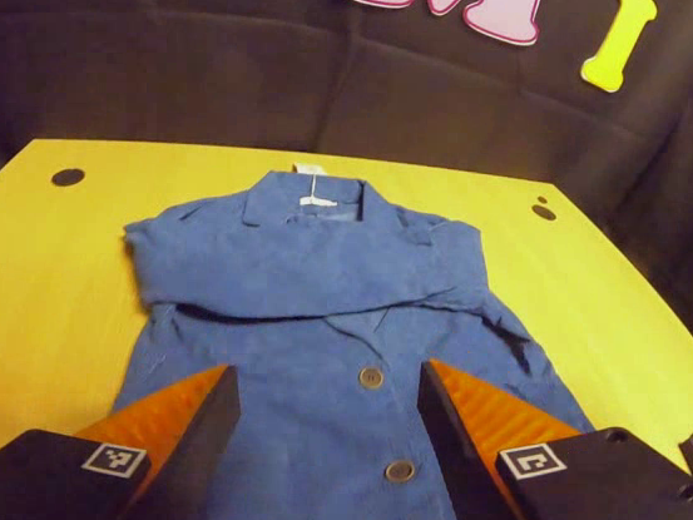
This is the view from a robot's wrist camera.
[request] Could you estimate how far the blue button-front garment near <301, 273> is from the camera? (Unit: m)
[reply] 0.390
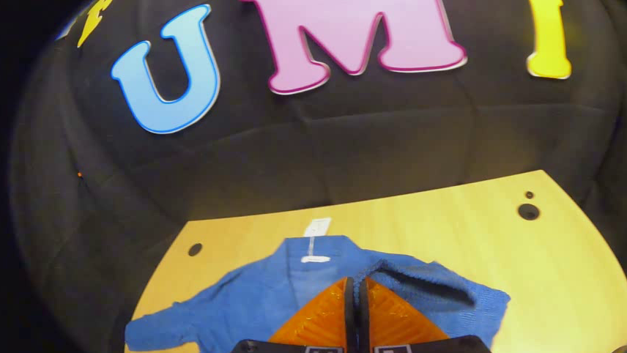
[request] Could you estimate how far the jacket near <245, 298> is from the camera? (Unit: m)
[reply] 0.372
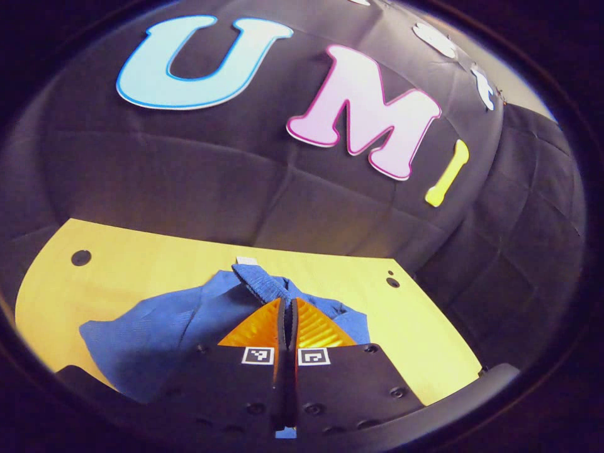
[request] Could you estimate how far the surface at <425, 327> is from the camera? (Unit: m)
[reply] 0.397
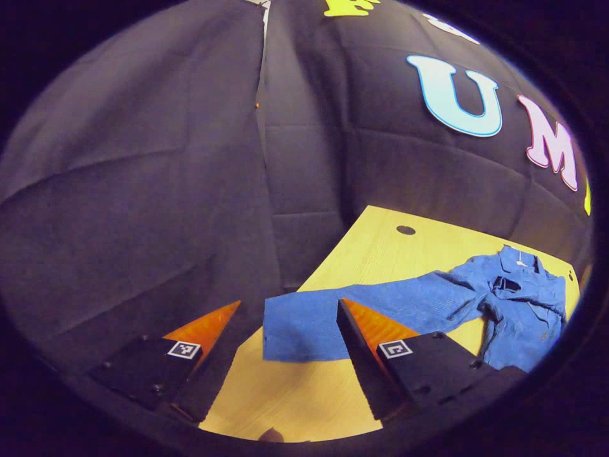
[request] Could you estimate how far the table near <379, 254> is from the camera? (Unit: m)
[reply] 0.398
